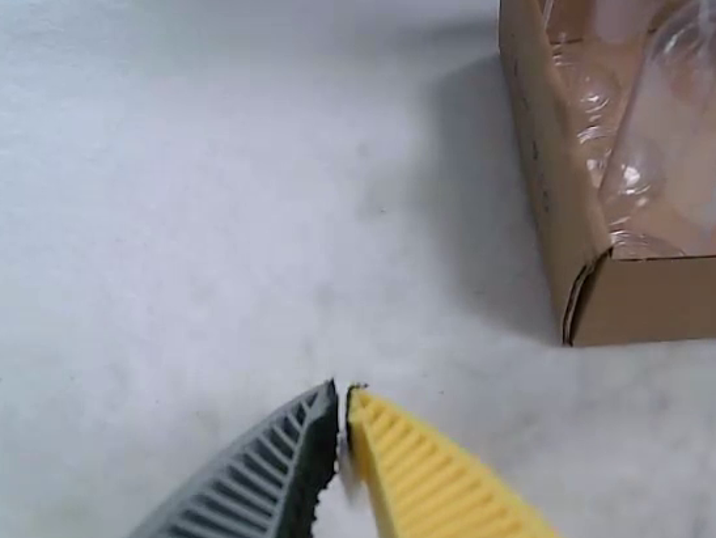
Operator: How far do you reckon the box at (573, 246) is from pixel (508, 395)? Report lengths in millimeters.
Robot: ~53 mm
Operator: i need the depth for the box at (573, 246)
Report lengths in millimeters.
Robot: ~177 mm
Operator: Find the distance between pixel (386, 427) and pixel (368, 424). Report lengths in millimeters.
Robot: ~4 mm
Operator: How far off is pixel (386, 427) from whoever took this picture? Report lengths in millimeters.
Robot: ~118 mm
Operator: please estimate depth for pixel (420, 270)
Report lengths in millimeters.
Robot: ~223 mm
